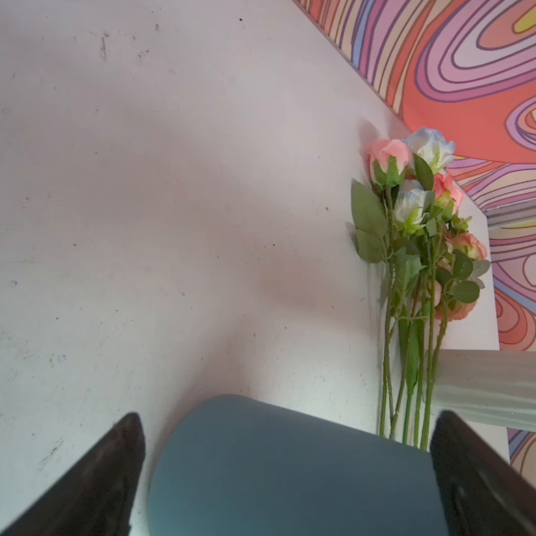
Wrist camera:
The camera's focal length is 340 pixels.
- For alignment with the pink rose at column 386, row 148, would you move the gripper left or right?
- Right, that's it.
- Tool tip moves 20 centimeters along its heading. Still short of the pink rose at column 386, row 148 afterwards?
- yes
